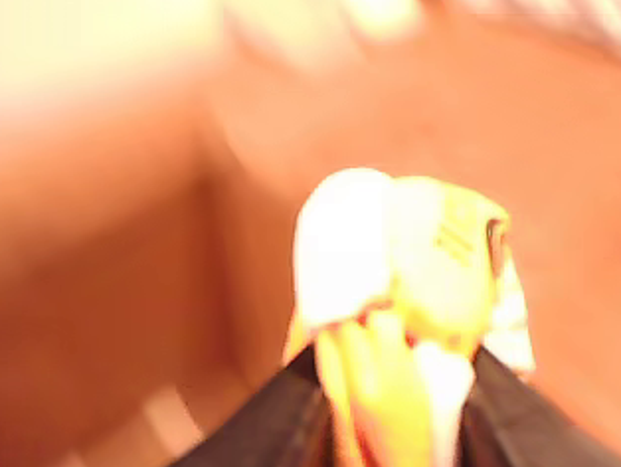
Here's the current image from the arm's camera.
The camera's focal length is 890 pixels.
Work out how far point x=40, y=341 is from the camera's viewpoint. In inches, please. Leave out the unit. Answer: 11.4
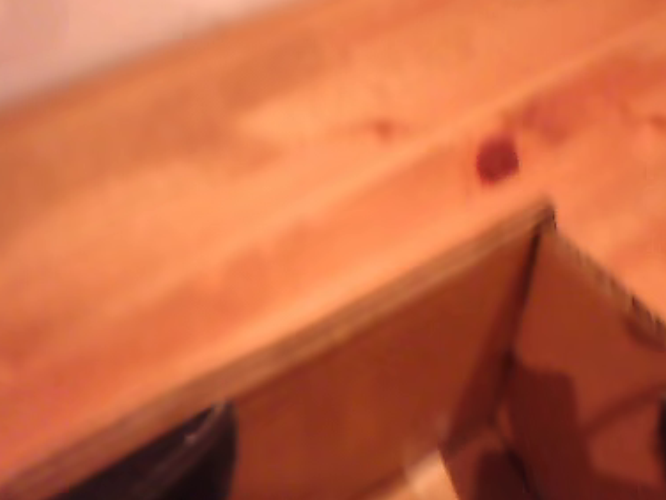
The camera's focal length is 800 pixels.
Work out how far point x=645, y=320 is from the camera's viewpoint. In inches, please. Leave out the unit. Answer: 7.7
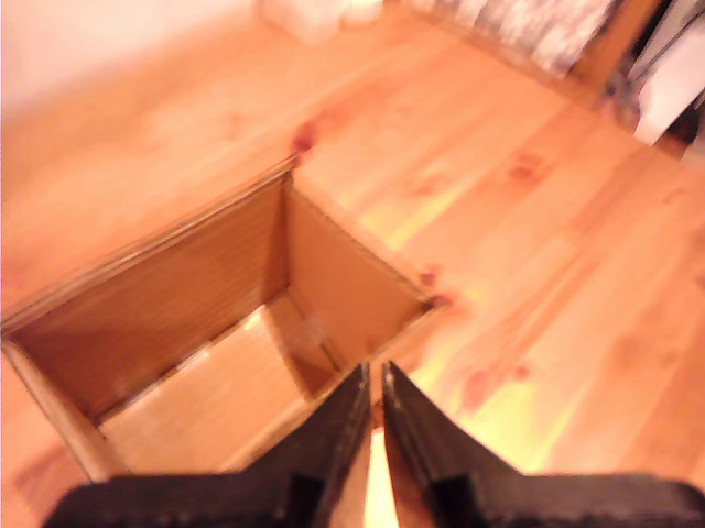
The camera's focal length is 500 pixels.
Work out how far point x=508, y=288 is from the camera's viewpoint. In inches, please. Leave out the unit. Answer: 18.1
